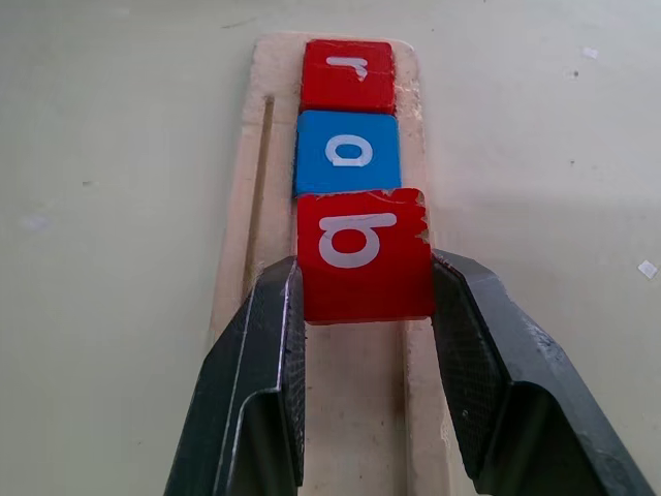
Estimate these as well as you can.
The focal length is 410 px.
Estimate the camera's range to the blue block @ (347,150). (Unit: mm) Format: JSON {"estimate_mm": 118}
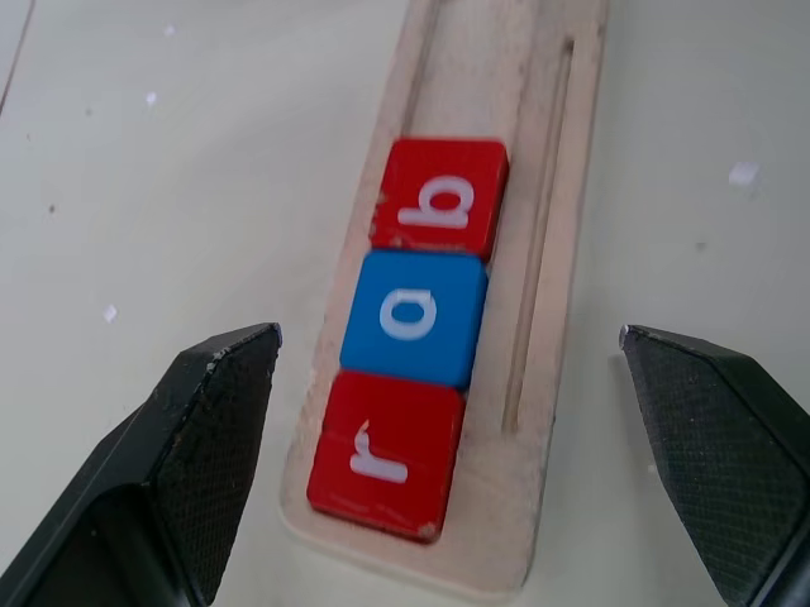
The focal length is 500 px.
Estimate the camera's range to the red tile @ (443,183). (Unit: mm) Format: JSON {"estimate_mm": 124}
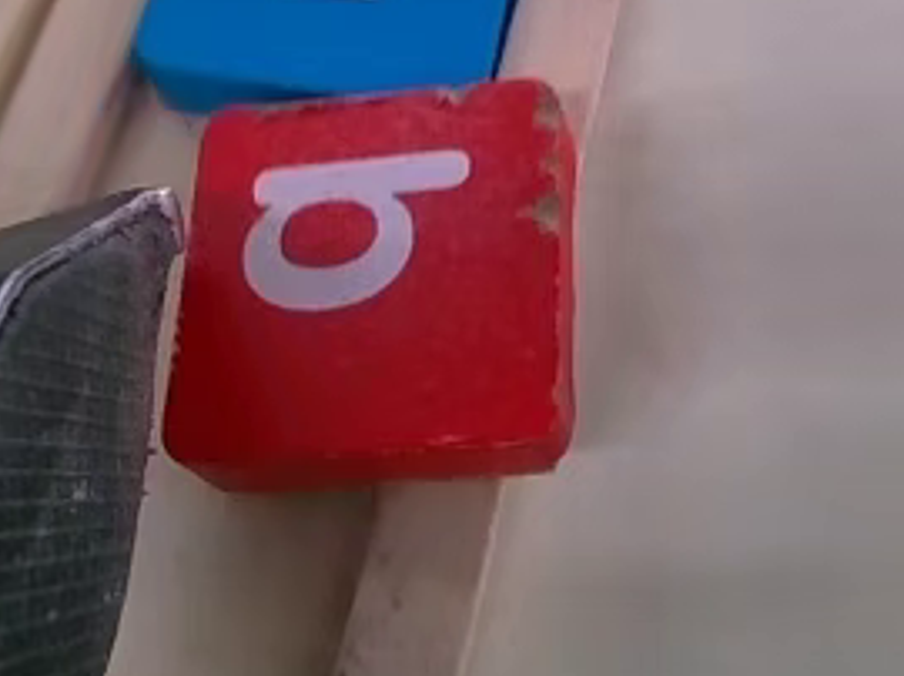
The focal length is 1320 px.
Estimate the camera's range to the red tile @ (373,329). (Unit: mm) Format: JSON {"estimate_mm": 99}
